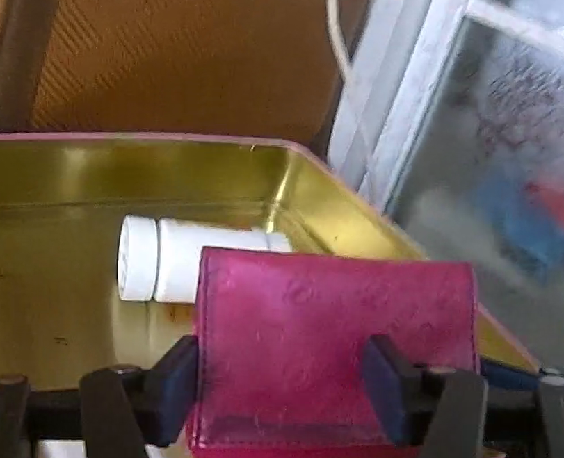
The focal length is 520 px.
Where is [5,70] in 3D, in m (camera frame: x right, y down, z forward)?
(-0.184, -0.105, 0.300)

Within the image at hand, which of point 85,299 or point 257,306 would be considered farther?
point 85,299

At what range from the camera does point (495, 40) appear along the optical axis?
0.488 m

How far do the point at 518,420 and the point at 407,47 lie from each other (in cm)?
52.0

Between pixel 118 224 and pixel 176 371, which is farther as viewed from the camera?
pixel 118 224

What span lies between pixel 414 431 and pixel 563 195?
1.508 ft

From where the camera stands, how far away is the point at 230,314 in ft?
0.449

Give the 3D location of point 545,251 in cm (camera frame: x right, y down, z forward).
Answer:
(27.6, 2.4, 49.6)

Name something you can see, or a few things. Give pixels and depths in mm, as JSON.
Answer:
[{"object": "magenta zip wallet", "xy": [335, 334], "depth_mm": 139}, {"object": "white pill bottle", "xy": [183, 260], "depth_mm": 290}]

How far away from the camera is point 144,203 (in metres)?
0.394

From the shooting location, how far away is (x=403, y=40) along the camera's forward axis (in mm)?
533

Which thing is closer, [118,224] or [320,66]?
[118,224]

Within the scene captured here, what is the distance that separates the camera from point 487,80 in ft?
1.655

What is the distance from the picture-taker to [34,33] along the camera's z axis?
297mm

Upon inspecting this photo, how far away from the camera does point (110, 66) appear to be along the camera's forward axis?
0.347 m

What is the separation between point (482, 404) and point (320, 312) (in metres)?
0.062

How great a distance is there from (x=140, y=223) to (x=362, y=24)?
0.356 m

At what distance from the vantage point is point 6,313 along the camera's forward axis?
26.7 cm
